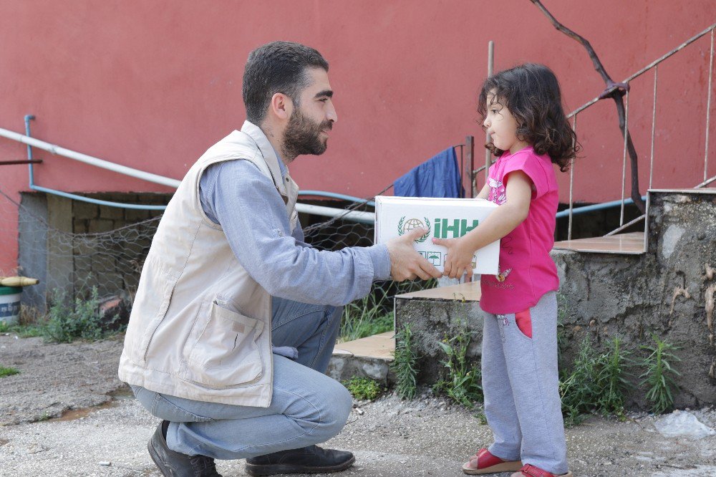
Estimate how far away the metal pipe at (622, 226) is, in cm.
387.5
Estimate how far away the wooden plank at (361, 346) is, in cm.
382.5
